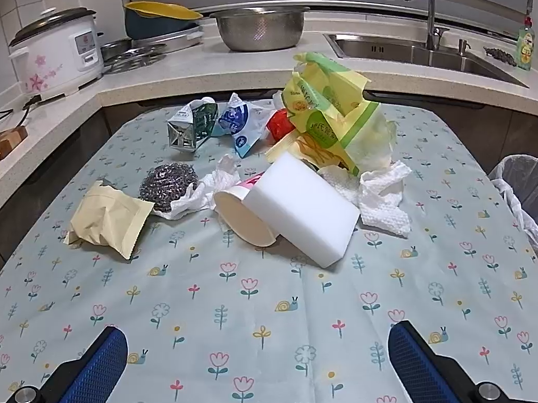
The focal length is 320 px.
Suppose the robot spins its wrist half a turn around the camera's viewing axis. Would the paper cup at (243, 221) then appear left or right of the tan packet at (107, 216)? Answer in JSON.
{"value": "left"}
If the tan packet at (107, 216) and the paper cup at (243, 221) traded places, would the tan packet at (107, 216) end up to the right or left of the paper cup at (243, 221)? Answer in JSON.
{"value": "right"}
